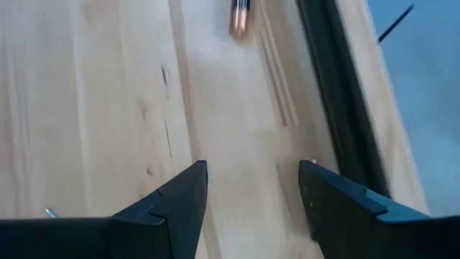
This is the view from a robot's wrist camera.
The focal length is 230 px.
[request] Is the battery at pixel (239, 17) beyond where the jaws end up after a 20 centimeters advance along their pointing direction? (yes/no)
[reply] no
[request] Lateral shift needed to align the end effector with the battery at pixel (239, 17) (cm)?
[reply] left by 0.7
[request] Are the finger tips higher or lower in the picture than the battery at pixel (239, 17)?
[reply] lower
